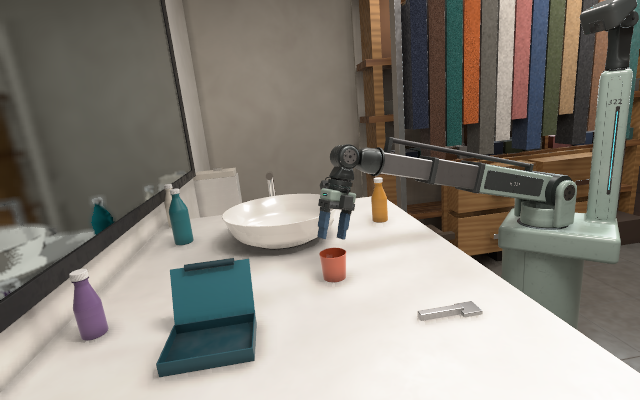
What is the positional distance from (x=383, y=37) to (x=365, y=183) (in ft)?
3.778

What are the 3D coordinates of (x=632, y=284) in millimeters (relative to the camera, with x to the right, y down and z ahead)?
(2151, 582, 2416)

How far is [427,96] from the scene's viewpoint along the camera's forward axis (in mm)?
2179

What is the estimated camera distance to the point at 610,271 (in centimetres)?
261.1

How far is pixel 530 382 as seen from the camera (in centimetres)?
57.3

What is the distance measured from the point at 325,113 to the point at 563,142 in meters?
1.833

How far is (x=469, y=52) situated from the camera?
2154 mm

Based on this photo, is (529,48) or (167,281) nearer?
(167,281)

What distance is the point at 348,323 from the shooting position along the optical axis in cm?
77.7

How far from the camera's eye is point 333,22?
2984 mm

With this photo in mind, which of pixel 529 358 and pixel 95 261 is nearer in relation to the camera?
pixel 529 358

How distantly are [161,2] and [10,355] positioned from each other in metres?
2.008

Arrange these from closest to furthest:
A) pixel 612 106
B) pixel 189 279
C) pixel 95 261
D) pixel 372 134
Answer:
1. pixel 189 279
2. pixel 95 261
3. pixel 612 106
4. pixel 372 134

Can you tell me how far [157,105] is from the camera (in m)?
1.743

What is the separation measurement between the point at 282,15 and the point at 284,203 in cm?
207.7

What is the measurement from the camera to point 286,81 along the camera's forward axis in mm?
3038

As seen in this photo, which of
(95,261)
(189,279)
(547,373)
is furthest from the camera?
(95,261)

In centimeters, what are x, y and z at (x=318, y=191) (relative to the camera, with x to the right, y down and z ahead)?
(-1.4, -8.0, 330.1)

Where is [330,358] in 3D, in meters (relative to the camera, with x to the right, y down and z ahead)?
(0.020, 0.304, 0.672)

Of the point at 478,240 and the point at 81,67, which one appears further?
the point at 478,240

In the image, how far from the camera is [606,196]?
3.979 ft

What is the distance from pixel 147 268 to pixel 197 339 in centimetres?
54.0

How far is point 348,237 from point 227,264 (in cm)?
59.1
